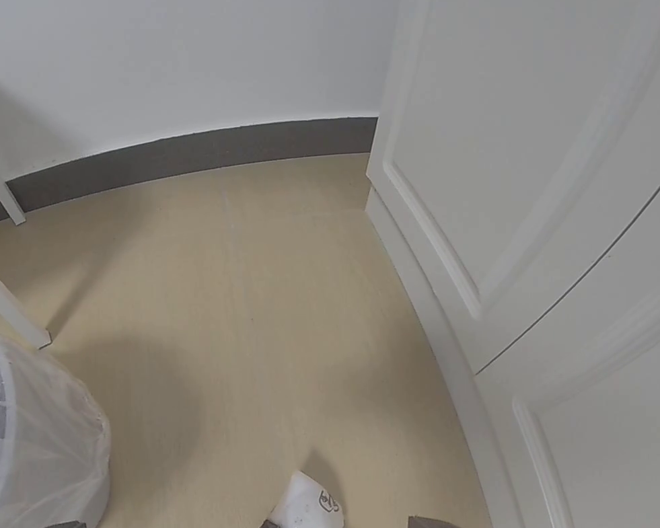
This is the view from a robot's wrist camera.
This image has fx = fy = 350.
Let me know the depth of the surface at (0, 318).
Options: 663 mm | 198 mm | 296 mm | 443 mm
443 mm
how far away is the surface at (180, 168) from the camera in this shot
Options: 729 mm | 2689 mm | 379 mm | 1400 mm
729 mm
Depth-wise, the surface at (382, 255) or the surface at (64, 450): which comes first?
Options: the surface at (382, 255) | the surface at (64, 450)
the surface at (64, 450)
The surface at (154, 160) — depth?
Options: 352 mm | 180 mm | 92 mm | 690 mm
690 mm
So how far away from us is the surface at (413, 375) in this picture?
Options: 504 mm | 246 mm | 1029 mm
504 mm
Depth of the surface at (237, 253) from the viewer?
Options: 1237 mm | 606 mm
606 mm
